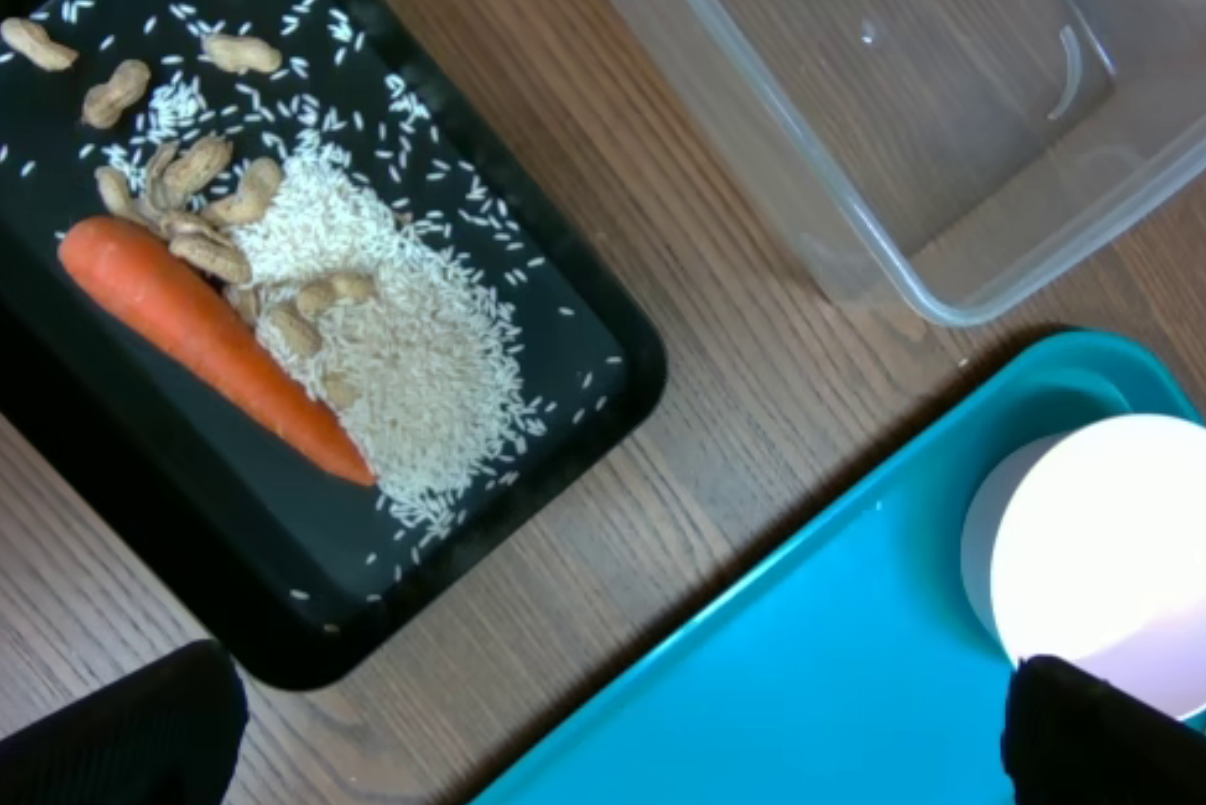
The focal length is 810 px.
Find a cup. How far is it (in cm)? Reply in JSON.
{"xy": [1123, 538], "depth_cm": 33.2}
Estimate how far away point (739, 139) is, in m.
0.306
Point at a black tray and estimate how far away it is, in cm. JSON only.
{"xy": [224, 511], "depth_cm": 31.0}
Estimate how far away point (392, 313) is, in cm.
30.5
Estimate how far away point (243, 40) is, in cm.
30.0
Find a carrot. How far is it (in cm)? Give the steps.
Position in the image: (142, 286)
Endpoints: (75, 225), (368, 484)
Span in the image = sqrt((368 - 75)^2 + (484 - 225)^2) = 391 px
Actual span ≈ 13.5 cm
Distance = focal length * actual span / span in the image = 810 * 13.5 / 391 = 28.0 cm
